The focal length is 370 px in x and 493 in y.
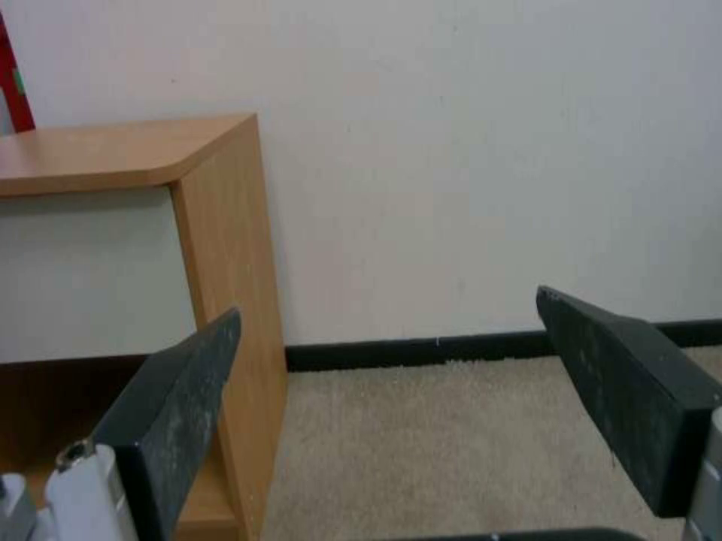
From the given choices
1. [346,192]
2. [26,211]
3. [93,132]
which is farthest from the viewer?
[346,192]

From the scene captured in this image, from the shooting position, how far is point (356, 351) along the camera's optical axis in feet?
2.960

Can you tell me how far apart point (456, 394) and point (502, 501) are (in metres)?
0.219

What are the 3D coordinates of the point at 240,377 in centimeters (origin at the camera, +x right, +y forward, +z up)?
(-17.6, 53.1, -11.4)

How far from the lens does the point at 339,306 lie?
2.836 ft

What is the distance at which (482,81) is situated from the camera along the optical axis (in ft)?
2.344

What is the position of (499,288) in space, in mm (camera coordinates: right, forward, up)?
(327, 872, -27)

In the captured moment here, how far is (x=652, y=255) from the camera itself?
0.866 metres

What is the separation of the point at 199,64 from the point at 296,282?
14.85 inches

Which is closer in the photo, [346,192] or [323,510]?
[323,510]

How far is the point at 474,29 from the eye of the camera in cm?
68.3

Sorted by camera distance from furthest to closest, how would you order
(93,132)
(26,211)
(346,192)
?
(346,192) → (93,132) → (26,211)

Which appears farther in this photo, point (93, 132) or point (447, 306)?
point (447, 306)

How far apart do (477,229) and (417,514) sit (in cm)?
46.0

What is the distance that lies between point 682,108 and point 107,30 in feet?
3.700

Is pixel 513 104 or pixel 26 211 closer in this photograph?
pixel 26 211

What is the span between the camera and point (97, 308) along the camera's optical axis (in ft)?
1.406

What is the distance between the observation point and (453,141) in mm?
750

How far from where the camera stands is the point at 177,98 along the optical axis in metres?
0.688

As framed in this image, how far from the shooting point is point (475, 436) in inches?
29.09

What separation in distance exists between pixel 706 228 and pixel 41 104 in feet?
4.685

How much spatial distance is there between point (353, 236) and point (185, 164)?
1.491ft

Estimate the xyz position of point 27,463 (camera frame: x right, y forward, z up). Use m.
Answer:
(-0.550, 0.598, -0.235)
